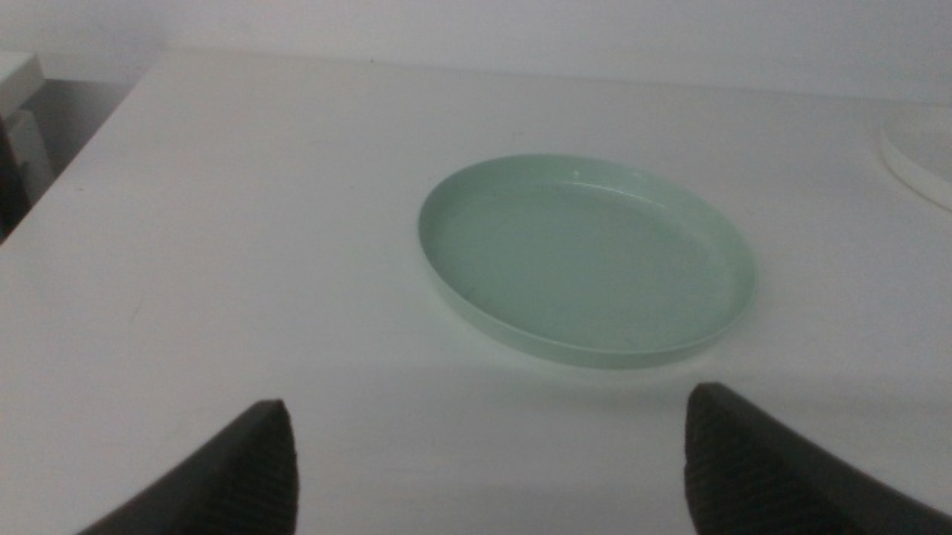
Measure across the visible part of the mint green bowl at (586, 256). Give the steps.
Actual size: about 18.1 cm
Edge pixels: (419, 223), (750, 301)
Size in pixels = sqrt((750 - 419)^2 + (301 - 223)^2) = 340 px
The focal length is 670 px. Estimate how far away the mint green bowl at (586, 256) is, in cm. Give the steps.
Depth = focal length * actual size / size in pixels = 670 * 18.1 / 340 = 35.7 cm
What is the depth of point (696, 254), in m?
0.393
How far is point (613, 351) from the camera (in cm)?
32.3
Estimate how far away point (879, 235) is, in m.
0.432
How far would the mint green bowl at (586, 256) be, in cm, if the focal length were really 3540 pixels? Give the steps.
Depth = focal length * actual size / size in pixels = 3540 * 18.1 / 340 = 188.5 cm
